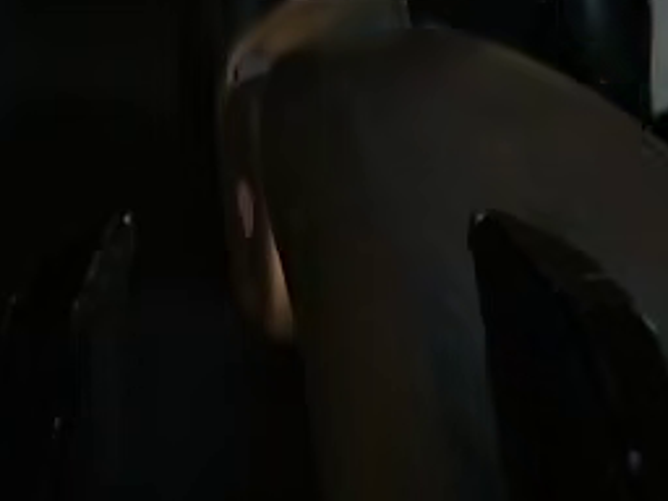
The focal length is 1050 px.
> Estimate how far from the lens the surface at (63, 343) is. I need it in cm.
8.4
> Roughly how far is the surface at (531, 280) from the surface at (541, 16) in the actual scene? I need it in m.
0.588
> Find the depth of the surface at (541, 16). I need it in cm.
65.5
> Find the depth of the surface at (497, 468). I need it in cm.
10.0
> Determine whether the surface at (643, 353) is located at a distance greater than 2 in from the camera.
yes
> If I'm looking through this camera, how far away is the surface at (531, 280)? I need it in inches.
3.8
